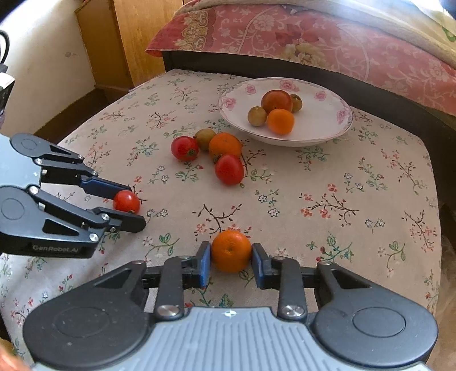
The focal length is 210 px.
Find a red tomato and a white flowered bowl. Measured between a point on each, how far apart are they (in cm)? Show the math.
Red tomato: at (228, 166), depth ≈ 20.4 cm
White flowered bowl: at (325, 116), depth ≈ 26.4 cm
Offset in the image plane ≈ 16.1 cm
Depth offset = 26.4 − 20.4 = 6.0 cm
Distance = √(offset in the image plane² + depth offset²) = √(16.1² + 6.0²) = 17.2 cm
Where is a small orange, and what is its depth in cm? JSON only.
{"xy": [230, 249], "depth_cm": 13.3}
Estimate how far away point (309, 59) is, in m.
0.291
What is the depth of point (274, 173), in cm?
22.1
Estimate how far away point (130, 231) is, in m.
0.177
